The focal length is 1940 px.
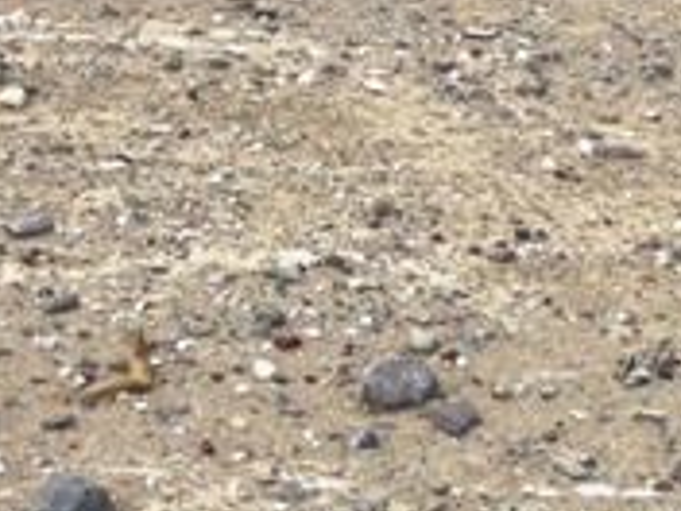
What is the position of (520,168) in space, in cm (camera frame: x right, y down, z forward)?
(49, -24, 530)

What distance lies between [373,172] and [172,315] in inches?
36.7

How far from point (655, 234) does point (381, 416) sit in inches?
45.3

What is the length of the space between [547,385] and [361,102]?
1.59 m

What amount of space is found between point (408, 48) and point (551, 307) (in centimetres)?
162

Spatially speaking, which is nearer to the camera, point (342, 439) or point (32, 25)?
point (342, 439)

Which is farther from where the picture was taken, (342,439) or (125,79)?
(125,79)

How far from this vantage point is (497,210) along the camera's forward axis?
5.07 m

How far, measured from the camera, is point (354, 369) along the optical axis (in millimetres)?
4329

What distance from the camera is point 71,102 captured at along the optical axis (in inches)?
219

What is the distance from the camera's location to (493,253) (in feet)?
15.9

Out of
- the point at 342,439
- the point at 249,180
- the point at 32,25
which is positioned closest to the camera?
the point at 342,439

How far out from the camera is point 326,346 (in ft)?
14.5

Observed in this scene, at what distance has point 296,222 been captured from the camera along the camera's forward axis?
495cm

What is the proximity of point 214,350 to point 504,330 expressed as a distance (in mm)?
678

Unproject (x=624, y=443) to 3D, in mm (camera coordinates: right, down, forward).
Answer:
(601, 395, 4106)

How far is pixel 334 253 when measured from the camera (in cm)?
479

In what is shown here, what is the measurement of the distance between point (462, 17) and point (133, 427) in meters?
2.60

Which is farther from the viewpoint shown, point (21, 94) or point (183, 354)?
point (21, 94)

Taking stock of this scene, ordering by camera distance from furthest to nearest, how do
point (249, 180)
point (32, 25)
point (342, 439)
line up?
point (32, 25)
point (249, 180)
point (342, 439)

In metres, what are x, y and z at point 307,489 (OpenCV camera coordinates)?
(-0.07, 0.47, 3.92)

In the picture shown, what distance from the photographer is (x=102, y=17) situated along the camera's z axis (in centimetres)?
618

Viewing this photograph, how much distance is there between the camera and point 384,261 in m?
4.78
